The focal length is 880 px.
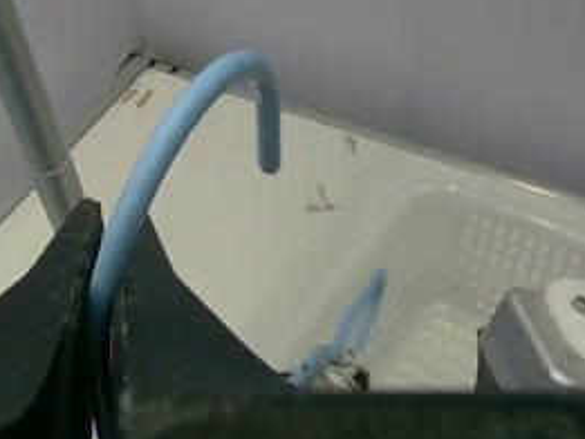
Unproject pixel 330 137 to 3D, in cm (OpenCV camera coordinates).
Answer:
(3.6, -8.1, 86.9)

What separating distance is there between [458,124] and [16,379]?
0.82 meters

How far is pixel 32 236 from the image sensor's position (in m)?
0.81

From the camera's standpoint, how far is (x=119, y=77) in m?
0.96

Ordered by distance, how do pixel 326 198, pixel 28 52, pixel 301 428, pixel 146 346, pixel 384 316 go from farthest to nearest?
pixel 326 198 > pixel 384 316 > pixel 28 52 > pixel 146 346 > pixel 301 428

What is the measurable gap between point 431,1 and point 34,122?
1.597 ft

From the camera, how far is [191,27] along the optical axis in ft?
3.10

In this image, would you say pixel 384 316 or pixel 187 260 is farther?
pixel 187 260

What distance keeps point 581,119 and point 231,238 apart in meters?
0.32

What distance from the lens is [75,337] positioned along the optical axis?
0.289 feet

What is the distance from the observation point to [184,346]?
87 mm

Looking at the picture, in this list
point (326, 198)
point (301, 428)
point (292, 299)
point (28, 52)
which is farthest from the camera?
point (326, 198)

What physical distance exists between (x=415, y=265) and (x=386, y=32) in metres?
0.24

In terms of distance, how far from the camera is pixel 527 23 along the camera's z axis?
2.471 ft

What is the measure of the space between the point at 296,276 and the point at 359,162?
0.14 m

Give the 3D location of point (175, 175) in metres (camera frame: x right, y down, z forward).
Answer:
(-0.113, -0.042, 0.843)

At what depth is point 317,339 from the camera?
2.034 ft

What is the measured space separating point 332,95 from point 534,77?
8.28 inches

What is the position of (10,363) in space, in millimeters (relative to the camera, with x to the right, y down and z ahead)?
(-26, 13, 80)

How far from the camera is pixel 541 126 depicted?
2.702 feet

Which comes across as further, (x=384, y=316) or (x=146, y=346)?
(x=384, y=316)

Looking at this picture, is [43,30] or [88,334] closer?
[88,334]

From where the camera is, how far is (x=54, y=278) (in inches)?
4.13
